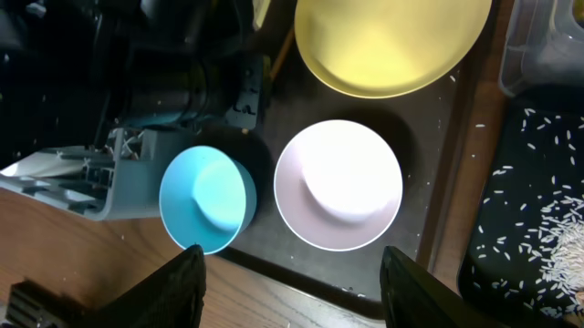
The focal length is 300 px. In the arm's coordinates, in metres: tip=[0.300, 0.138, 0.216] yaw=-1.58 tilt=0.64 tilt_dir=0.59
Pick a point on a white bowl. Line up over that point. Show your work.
White bowl: pixel (338, 179)
Spot straight below the gripper: (372, 216)
Error right in the image ≈ -0.035 m
Error up in the image ≈ 0.037 m
Image right, in the arm's axes = (cos(yaw), sin(yaw)) = (cos(-1.58), sin(-1.58)) = (-0.009, -1.000)
Image up, in the arm's axes = (-sin(yaw), cos(yaw)) = (1.000, -0.009)
Move = error right × image right + error up × image up = -0.035 × (-0.009, -1.000) + 0.037 × (1.000, -0.009) = (0.037, 0.035) m
New position = tip + move = (0.300, 0.138) + (0.037, 0.035) = (0.337, 0.173) m
Distance to move = √(0.037² + 0.035²) = 0.051 m
Lined up before moving (within 0.02 m)? 0.051 ≥ 0.02, so no
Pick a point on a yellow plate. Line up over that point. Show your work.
Yellow plate: pixel (380, 46)
Spot straight below the gripper: (372, 216)
Error right in the image ≈ 0.009 m
Error up in the image ≈ 0.174 m
Image right, in the arm's axes = (cos(yaw), sin(yaw)) = (cos(-1.58), sin(-1.58)) = (-0.009, -1.000)
Image up, in the arm's axes = (-sin(yaw), cos(yaw)) = (1.000, -0.009)
Move = error right × image right + error up × image up = 0.009 × (-0.009, -1.000) + 0.174 × (1.000, -0.009) = (0.174, -0.011) m
New position = tip + move = (0.300, 0.138) + (0.174, -0.011) = (0.474, 0.127) m
Distance to move = √(0.174² + (-0.011)²) = 0.174 m
Lined up before moving (within 0.02 m)? 0.174 ≥ 0.02, so no
